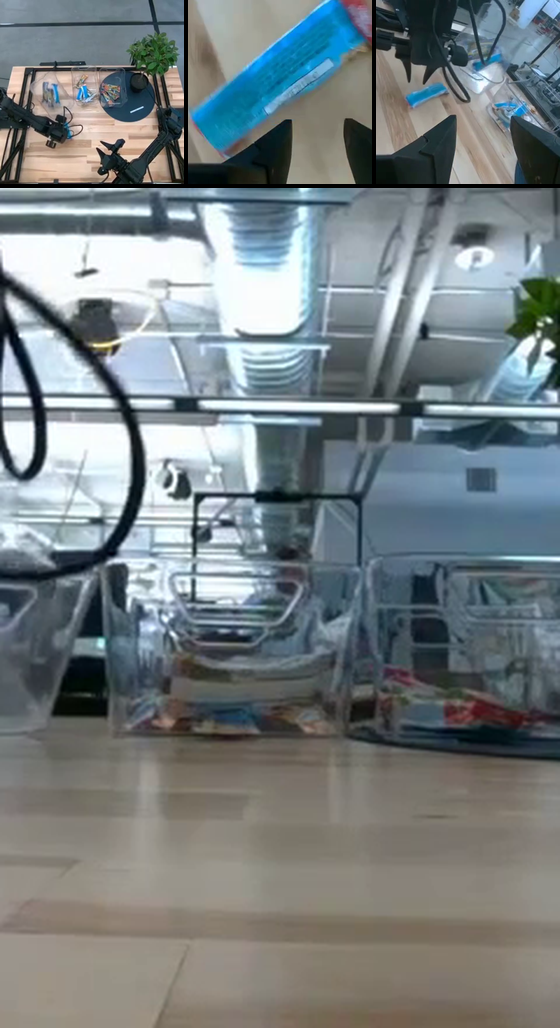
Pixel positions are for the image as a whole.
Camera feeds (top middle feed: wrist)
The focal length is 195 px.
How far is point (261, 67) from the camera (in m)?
0.102
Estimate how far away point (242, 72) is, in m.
0.104
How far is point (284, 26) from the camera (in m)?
0.113
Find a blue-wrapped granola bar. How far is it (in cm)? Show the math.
Pixel: (288, 80)
Endpoints: (198, 128), (367, 8)
Size in pixels = sqrt((367 - 198)^2 + (128 - 8)^2) = 207 px
Real size ≈ 11.8 cm
Depth = focal length * real size / size in pixels = 195 * 11.8 / 207 = 11.1 cm
